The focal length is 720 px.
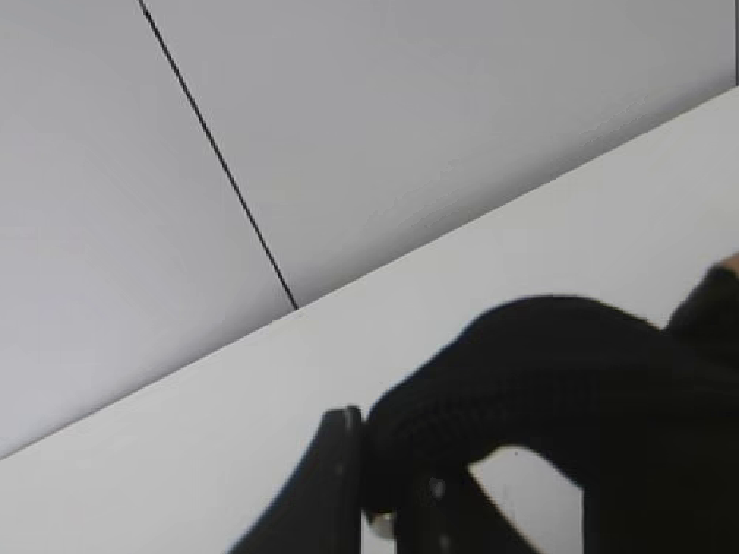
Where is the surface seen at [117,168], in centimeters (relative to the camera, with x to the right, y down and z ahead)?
(-14.8, -6.4, 42.5)

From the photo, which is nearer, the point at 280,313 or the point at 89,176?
the point at 89,176

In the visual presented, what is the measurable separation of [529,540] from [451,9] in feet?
1.051

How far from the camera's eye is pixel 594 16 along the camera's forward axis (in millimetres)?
508

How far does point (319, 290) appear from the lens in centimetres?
52.7

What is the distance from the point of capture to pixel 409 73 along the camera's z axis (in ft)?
1.547

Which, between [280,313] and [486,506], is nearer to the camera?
[486,506]

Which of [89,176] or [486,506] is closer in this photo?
[486,506]

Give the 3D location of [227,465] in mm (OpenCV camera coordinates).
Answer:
(-82, 109, 418)

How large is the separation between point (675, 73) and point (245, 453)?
42.8cm

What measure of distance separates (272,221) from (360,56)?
12.2cm

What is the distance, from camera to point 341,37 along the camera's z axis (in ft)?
1.448

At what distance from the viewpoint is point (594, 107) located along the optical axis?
0.546 m

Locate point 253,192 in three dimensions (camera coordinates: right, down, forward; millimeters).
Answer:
(-75, -55, 468)

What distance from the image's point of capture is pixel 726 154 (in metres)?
0.484

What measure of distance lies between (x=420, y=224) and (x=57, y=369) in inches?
10.58

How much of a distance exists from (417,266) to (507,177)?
4.31 inches

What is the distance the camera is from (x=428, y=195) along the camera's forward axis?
0.524m

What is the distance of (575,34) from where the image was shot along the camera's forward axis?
0.508 m

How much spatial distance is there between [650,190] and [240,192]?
270 millimetres

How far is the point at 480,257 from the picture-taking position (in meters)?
0.483

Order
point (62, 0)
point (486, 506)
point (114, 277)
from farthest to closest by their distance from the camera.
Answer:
1. point (114, 277)
2. point (62, 0)
3. point (486, 506)

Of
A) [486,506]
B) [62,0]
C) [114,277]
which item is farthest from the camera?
[114,277]
